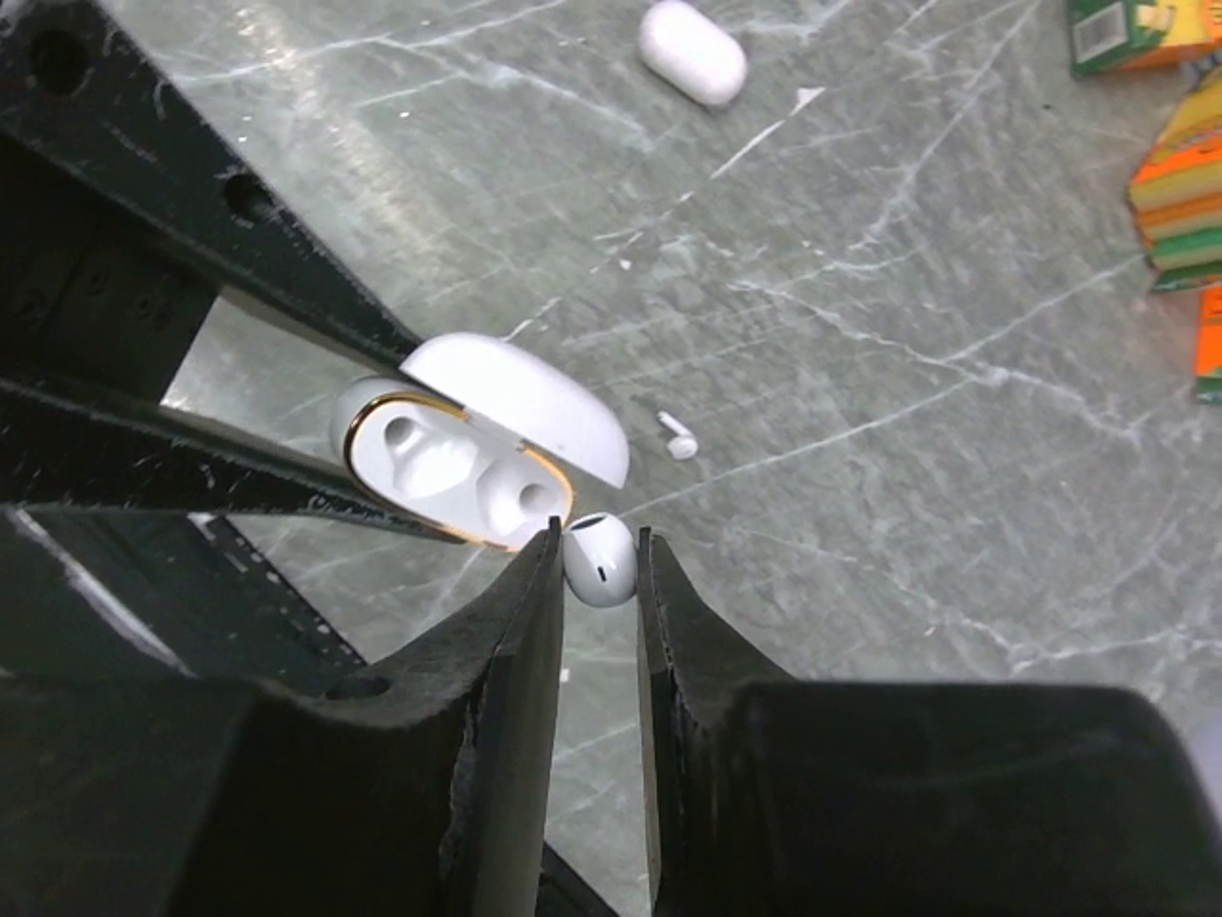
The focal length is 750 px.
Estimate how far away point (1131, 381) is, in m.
0.567
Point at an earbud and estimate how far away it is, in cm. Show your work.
Position in the image: (600, 545)
Endpoints: (598, 514), (598, 606)
Size in the image = 606 − 514 = 92 px
True size ≈ 1.8 cm
Depth = focal length × true size ÷ size in the image = 750 × 1.8 ÷ 92 = 14.7 cm
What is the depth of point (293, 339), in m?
0.387
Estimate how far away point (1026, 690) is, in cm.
3.3
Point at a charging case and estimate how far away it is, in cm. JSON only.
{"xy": [451, 440], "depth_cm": 15.1}
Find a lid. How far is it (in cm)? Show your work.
Position in the image: (503, 383)
Endpoints: (424, 344), (626, 448)
Size in the image = √((626 − 424)² + (448 − 344)²) = 227 px
True size ≈ 4.5 cm
Depth = focal length × true size ÷ size in the image = 750 × 4.5 ÷ 227 = 14.9 cm
